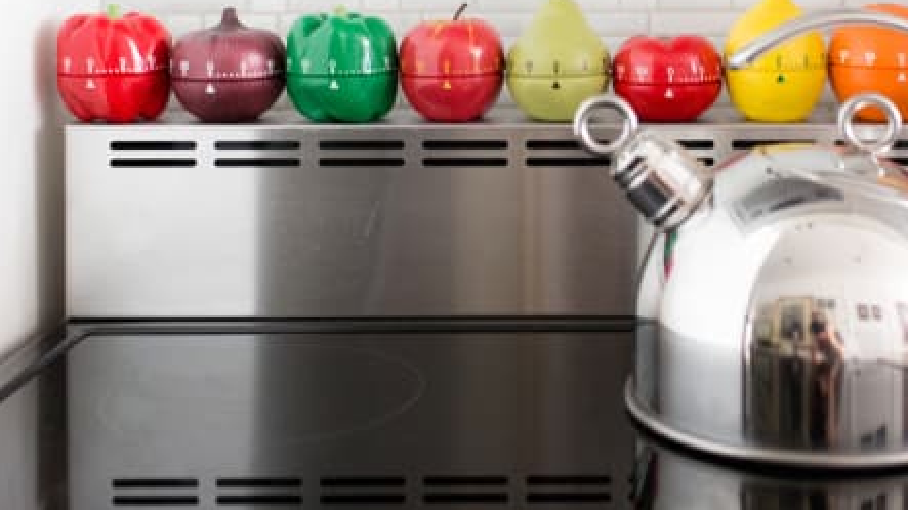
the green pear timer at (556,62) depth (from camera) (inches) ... 46
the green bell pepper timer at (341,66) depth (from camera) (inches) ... 46
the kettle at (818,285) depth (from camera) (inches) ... 37
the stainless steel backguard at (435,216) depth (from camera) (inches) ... 46
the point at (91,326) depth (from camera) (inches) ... 46
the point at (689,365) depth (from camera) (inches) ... 38
